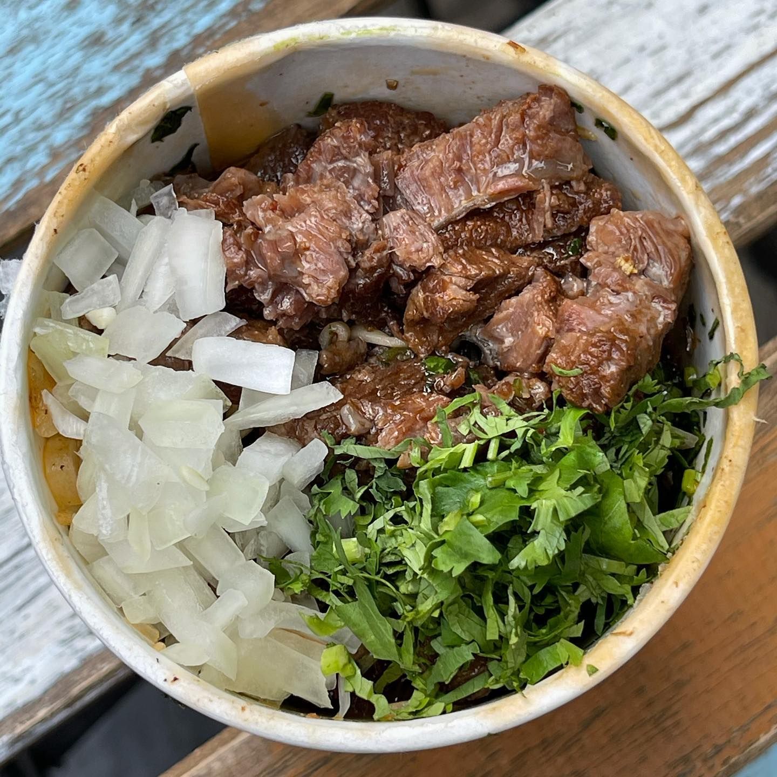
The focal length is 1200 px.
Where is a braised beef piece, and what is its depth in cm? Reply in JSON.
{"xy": [620, 306], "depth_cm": 19.1}
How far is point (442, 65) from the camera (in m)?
0.201
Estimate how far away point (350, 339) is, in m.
0.203
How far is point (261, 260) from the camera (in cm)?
19.6
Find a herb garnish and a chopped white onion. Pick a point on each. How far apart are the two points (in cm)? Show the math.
Herb garnish: at (501, 537), depth ≈ 18.6 cm
Chopped white onion: at (286, 407), depth ≈ 19.4 cm
Offset across the image ≈ 3.9 cm
Depth offset = 19.4 - 18.6 = 0.8 cm
Straight-line distance = √(offset across the image² + depth offset²) = √(3.9² + 0.8²) = 4.0 cm
